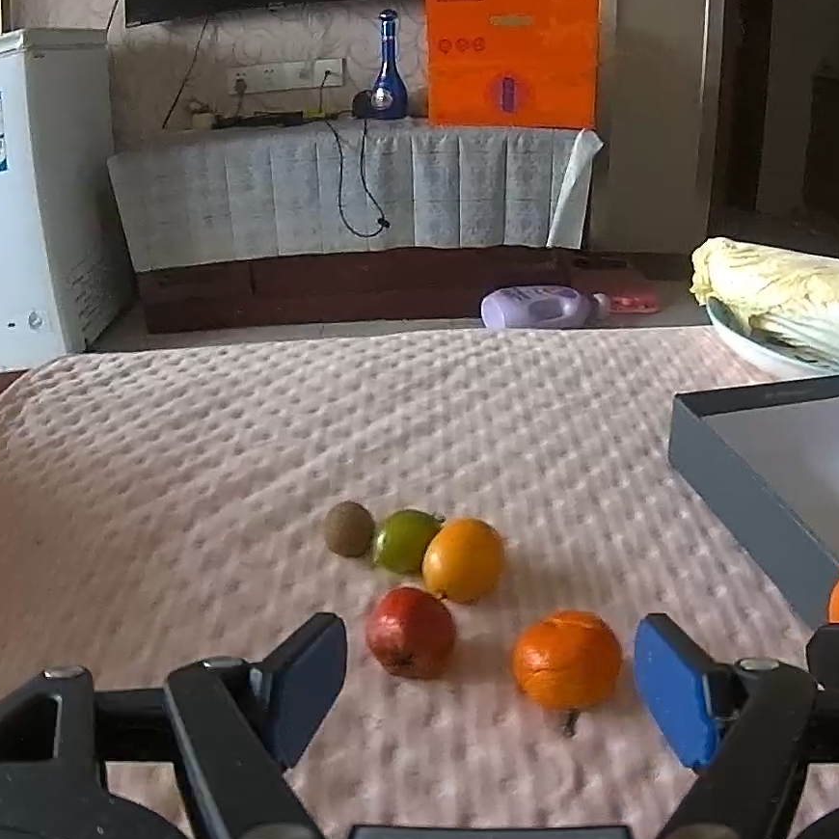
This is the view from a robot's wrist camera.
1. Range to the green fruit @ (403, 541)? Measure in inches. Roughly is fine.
12in
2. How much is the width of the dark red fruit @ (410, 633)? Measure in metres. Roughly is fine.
0.04m
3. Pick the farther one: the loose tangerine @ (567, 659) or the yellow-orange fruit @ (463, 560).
the yellow-orange fruit
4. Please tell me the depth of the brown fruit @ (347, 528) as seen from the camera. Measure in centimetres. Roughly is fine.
33cm
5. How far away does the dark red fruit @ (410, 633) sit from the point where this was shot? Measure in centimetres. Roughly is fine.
26cm
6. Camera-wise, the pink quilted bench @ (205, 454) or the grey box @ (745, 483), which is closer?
the grey box
